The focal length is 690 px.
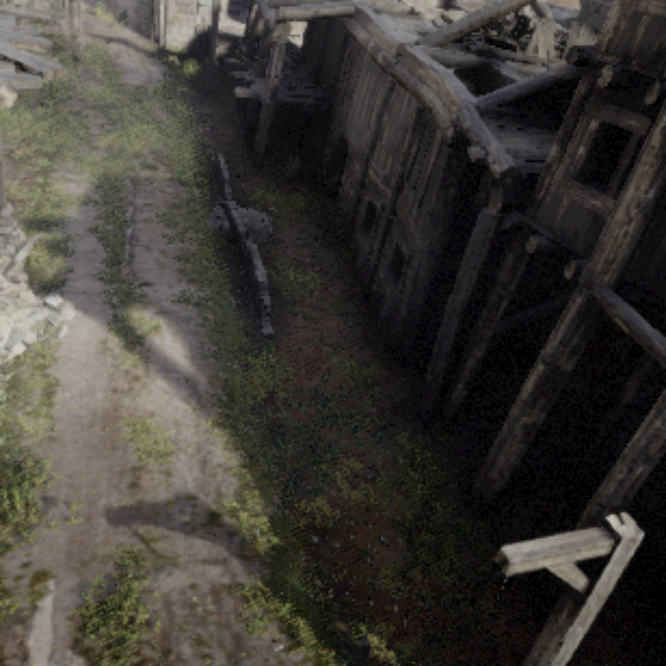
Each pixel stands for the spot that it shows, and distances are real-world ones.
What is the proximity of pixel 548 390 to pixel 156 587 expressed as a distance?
23.2ft

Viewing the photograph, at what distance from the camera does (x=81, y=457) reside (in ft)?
40.1

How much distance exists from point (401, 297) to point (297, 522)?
6524 mm

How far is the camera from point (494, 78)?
1767 cm

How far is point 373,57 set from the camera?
19.6 metres

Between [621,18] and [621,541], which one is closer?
[621,541]

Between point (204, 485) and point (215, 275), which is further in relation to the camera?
point (215, 275)

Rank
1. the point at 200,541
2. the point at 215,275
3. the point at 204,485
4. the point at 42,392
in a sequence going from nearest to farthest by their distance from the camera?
the point at 200,541 < the point at 204,485 < the point at 42,392 < the point at 215,275

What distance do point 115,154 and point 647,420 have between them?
18449mm

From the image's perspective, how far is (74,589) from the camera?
1013 cm

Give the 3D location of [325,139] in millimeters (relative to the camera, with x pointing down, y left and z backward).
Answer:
(-6469, 267, -23563)

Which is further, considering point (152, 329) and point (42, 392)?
point (152, 329)

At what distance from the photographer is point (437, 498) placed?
12.7 meters

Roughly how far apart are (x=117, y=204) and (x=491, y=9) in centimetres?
1121

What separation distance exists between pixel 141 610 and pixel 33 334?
7.00m

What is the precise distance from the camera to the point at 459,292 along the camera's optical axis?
1373cm

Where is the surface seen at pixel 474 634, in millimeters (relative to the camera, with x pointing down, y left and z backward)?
(4876, -2275, -10972)

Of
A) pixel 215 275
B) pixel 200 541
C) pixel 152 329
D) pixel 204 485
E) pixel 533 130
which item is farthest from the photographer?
pixel 215 275

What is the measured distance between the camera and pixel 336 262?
1993 cm

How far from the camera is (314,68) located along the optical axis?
1009 inches

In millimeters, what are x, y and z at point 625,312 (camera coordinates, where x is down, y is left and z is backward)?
(-276, -4216, -9988)

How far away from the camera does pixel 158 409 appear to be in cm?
1359

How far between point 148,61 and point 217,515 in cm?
2356
